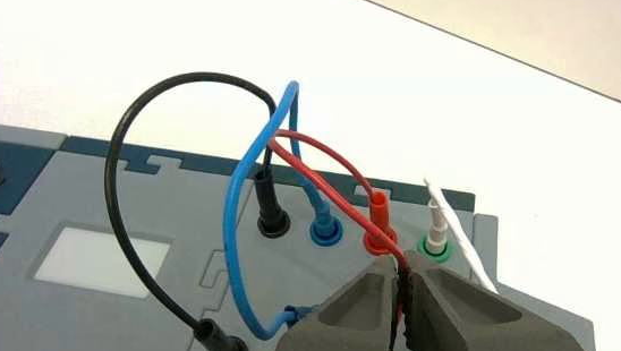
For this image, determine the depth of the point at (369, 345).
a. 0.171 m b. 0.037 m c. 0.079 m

c

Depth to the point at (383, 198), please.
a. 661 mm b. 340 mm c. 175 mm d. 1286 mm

c

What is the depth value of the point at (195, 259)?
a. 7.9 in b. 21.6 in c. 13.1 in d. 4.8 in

a

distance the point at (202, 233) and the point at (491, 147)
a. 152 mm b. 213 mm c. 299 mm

b

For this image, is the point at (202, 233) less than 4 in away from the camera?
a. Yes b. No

b

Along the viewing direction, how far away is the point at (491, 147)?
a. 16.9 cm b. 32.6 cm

b

